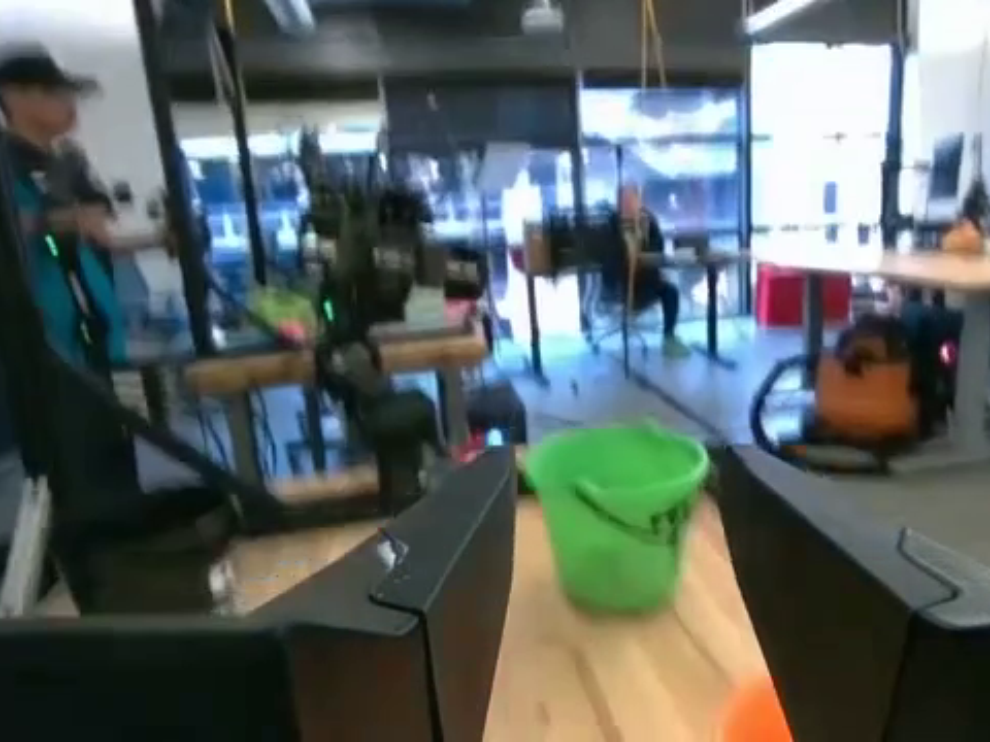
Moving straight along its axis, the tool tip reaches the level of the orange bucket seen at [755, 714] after 16.1 cm.
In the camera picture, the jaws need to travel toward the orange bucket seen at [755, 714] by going down.
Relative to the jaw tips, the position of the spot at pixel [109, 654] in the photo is lower.
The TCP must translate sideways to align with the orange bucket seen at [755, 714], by 8.2 cm to the right.
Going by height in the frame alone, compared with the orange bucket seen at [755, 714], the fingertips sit higher.
